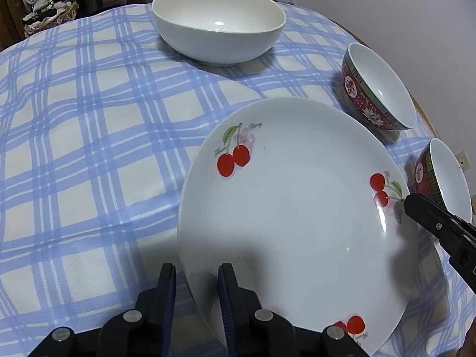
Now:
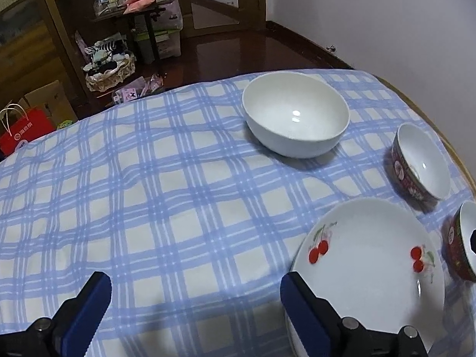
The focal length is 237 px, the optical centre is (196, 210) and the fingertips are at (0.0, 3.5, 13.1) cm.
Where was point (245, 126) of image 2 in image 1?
[159, 38]
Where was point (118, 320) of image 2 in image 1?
out of view
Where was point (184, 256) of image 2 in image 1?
[61, 174]
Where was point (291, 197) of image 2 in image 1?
[203, 101]
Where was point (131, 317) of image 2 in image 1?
out of view
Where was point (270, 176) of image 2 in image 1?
[177, 78]
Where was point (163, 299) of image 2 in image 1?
[32, 230]
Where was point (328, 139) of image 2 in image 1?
[252, 34]
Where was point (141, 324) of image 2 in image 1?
[3, 262]
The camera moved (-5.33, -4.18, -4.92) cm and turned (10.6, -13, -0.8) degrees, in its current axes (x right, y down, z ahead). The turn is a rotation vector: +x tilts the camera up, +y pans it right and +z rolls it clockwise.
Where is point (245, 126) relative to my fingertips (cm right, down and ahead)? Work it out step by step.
In image 1: (159, 38)
Lens distortion: too large to triangulate
Depth ≈ 31.1 cm
Right of the camera ≈ 6.8 cm
Down from the camera ≈ -11.6 cm
From the fingertips = (right, down, depth) - fingertips = (6.8, -11.6, 31.1) - (0.0, 3.5, 13.1) = (6.8, -15.1, 18.0) cm
Between the fingers? no
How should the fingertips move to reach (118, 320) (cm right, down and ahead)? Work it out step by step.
In image 1: out of view, so can't triangulate
Depth ≈ 19.4 cm
Right of the camera ≈ -7.2 cm
Down from the camera ≈ 10.2 cm
From the fingertips = (right, down, depth) - fingertips = (-7.2, 10.2, 19.4) - (0.0, 3.5, 13.1) = (-7.2, 6.7, 6.3) cm
Between the fingers? no
